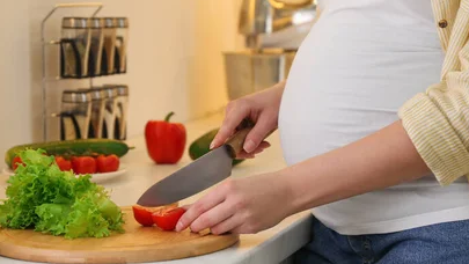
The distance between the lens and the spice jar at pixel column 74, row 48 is 2.70 meters.
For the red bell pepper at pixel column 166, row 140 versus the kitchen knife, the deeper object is the red bell pepper.
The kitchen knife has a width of 0.05 meters.
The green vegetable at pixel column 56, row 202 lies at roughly 2.09 meters from the camera.
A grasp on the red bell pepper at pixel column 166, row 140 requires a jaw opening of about 0.08 meters.
